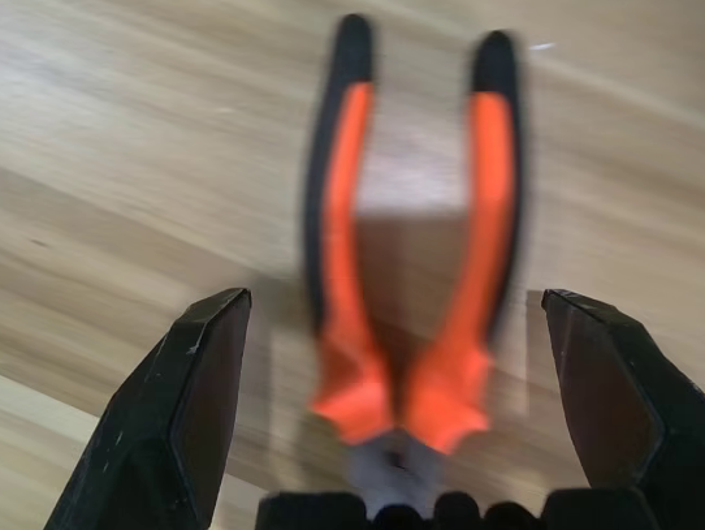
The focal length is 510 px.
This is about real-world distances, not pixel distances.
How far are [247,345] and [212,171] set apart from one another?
4.8 centimetres

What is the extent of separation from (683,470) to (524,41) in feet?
0.35

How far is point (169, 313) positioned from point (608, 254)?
0.12m

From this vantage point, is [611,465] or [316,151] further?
[316,151]

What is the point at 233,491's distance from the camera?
13.9cm

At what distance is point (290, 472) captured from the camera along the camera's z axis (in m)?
0.14

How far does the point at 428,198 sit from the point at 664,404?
0.07 m

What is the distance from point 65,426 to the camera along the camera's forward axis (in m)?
0.14

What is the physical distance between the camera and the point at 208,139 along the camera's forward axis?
14.2 centimetres

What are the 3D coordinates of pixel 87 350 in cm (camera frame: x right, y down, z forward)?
(-7.4, 2.4, 14.3)

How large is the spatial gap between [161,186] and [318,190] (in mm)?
45

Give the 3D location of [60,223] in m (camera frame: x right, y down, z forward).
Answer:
(-0.082, -0.012, 0.146)

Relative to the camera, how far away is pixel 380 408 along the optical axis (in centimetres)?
12.4

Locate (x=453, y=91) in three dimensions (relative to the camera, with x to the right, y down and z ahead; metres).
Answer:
(0.027, -0.045, 0.135)

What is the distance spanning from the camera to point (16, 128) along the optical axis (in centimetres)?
14.8

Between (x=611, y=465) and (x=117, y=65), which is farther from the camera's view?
(x=117, y=65)

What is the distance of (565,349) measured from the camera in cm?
11.4

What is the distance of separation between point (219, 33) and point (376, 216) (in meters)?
0.07

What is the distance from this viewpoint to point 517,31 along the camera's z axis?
13.4cm

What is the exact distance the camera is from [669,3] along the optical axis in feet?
0.43
